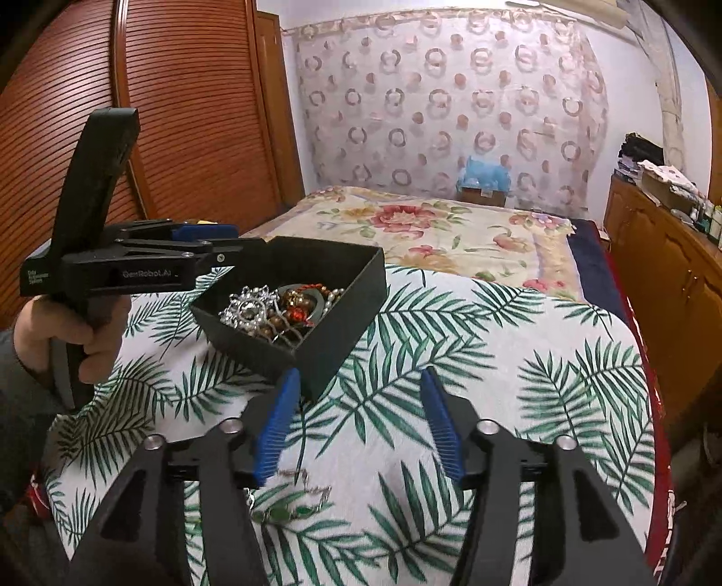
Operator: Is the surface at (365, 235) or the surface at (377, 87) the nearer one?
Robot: surface at (365, 235)
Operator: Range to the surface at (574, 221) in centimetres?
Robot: 99.3
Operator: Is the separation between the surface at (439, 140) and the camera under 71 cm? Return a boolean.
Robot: false
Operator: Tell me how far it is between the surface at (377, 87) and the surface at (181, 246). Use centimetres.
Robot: 211.7
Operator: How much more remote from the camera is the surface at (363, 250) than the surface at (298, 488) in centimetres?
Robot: 10.4
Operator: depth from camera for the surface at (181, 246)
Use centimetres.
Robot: 12.6
